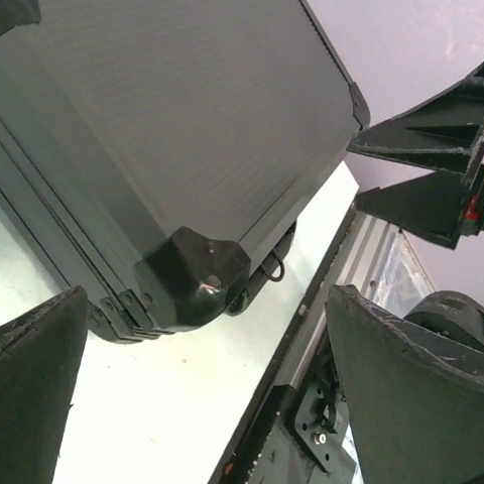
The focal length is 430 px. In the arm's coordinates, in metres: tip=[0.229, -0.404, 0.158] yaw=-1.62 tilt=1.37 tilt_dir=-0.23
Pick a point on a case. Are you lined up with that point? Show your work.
Case: at (164, 121)
Spot straight below the gripper: (33, 352)
Gap right in the picture ≈ 0.012 m
Gap up in the picture ≈ 0.111 m
Picture right, in the arm's axes = (cos(yaw), sin(yaw)) = (cos(-1.62), sin(-1.62)) = (-0.049, -0.999)
Picture up, in the arm's axes = (-sin(yaw), cos(yaw)) = (0.999, -0.049)
Move = gap right × picture right + gap up × picture up = 0.012 × (-0.049, -0.999) + 0.111 × (0.999, -0.049) = (0.110, -0.017) m
New position = tip + move = (0.229, -0.404) + (0.110, -0.017) = (0.339, -0.421) m
Distance to move = √(0.110² + (-0.017)²) = 0.111 m
Lined up (within 0.02 m)? 0.111 ≥ 0.02, so no
